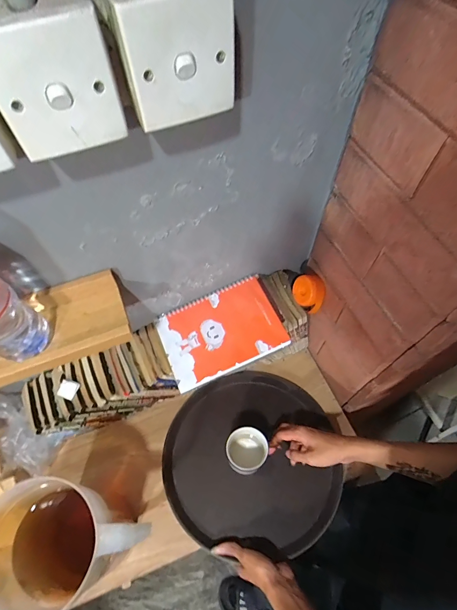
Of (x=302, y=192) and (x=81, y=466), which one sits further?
(x=81, y=466)

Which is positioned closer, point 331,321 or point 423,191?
point 423,191

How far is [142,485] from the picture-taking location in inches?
23.54

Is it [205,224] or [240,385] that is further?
[240,385]

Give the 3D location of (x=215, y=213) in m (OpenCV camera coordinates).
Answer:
(-0.019, -0.124, 0.470)

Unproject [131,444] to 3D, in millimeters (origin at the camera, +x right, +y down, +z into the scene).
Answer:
(-193, 280, 630)

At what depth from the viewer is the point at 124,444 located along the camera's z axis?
24.74 inches

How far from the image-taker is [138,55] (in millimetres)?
252

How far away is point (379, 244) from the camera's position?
16.80 inches

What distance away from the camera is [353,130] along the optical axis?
1.322ft

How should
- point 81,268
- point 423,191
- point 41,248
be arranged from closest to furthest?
1. point 423,191
2. point 41,248
3. point 81,268

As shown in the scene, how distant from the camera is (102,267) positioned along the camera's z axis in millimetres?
467

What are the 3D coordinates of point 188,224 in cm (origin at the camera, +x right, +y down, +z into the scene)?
(-5.6, -10.8, 46.5)

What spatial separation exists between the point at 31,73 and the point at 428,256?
0.381 metres

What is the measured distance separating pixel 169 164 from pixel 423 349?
381 millimetres

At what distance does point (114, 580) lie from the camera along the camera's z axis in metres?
0.503

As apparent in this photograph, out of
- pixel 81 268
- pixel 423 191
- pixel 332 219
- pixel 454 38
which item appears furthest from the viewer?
pixel 332 219

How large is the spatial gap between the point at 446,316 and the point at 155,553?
57.9 centimetres

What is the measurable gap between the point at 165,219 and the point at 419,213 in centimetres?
29.4

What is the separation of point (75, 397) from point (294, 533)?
456 millimetres

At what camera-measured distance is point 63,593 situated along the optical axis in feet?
1.377

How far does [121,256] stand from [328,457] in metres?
0.441

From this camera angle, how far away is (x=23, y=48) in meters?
0.223
